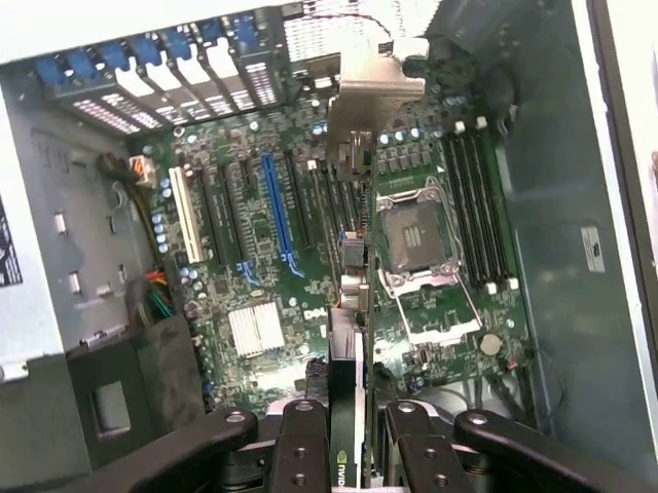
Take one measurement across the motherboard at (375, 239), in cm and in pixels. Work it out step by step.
True size ≈ 31.1 cm
Edges: (171, 290), (504, 208)
Size in pixels = √((504 - 171)² + (290 - 208)²) = 343 px
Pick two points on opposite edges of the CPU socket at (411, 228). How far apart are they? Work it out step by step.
True size ≈ 8.5 cm
Edges: (404, 192), (423, 284)
Size in pixels = √((423 - 404)² + (284 - 192)²) = 94 px
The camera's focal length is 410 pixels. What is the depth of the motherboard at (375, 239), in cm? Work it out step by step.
Depth = focal length × true size / size in pixels = 410 × 31.1 / 343 = 37.2 cm
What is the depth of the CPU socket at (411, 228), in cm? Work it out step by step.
Depth = focal length × true size / size in pixels = 410 × 8.5 / 94 = 37.1 cm
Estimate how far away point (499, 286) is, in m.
0.362
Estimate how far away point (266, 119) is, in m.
0.370
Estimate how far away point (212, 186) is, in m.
0.370
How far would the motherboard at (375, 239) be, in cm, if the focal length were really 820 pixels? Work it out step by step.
Depth = focal length × true size / size in pixels = 820 × 31.1 / 343 = 74.3 cm
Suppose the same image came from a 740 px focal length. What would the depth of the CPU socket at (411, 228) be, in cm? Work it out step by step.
Depth = focal length × true size / size in pixels = 740 × 8.5 / 94 = 66.9 cm
